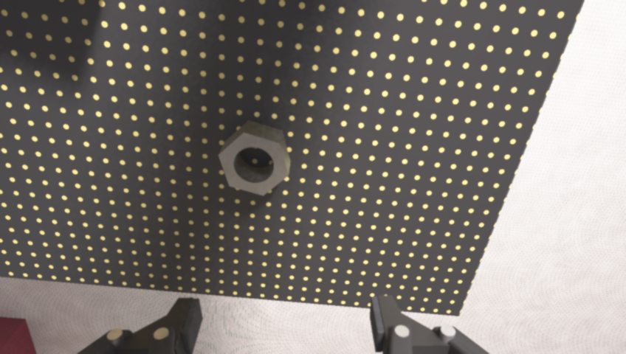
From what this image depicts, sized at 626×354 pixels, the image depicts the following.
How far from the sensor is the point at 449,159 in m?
0.22

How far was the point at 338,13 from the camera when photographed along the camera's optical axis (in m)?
0.19

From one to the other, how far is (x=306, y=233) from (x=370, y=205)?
0.04 metres

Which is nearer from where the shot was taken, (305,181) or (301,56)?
(301,56)

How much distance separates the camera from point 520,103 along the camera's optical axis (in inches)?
8.21

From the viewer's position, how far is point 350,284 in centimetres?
26.9

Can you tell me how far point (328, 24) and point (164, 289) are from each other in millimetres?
199

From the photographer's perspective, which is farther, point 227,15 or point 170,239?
point 170,239

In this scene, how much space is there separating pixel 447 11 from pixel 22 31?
201 mm

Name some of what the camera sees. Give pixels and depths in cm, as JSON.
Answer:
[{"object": "nut", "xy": [247, 172], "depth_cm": 21.9}]

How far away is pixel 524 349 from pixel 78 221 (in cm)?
171.9

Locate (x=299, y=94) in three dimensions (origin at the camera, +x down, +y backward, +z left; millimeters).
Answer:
(-42, -207, 7)

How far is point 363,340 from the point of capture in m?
1.52

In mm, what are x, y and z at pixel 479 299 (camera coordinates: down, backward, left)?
(425, -1415, -579)

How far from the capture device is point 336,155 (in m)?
0.22

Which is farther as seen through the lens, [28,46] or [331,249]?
[331,249]

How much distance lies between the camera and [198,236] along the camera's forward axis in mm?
251

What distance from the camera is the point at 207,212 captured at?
24.2 cm
